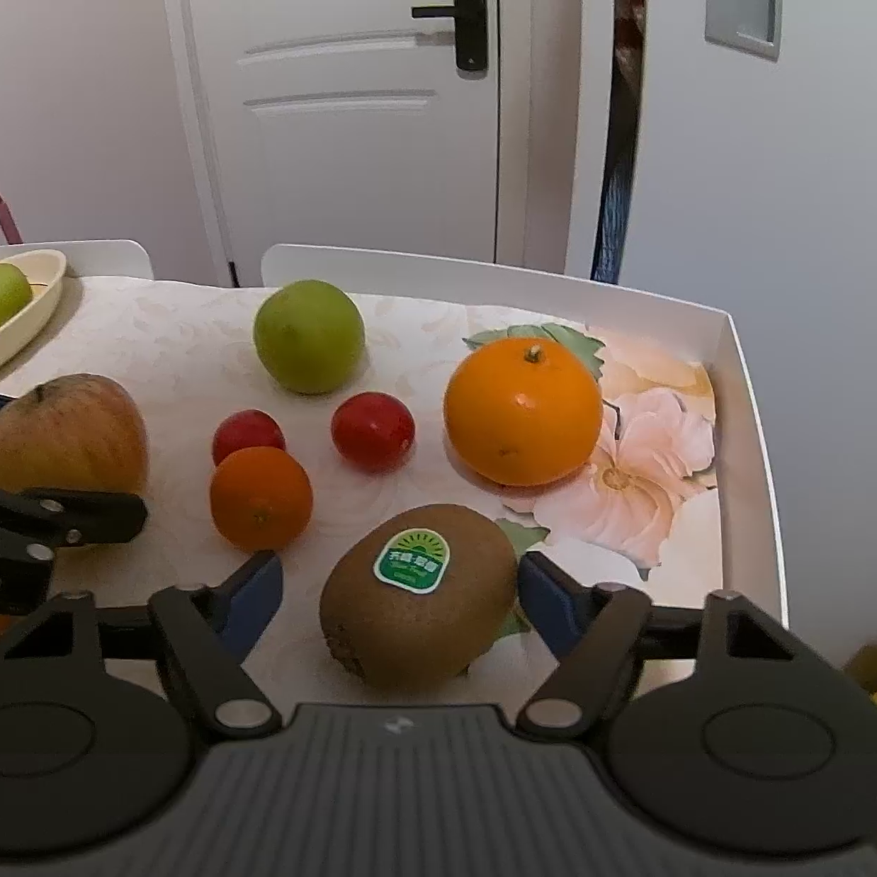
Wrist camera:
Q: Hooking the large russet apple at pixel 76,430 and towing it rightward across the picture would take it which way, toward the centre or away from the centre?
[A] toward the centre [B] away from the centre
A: A
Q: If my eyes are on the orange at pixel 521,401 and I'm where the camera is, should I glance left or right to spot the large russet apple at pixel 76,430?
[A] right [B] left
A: B
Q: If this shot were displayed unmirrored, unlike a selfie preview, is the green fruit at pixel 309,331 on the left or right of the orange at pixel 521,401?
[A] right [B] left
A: B
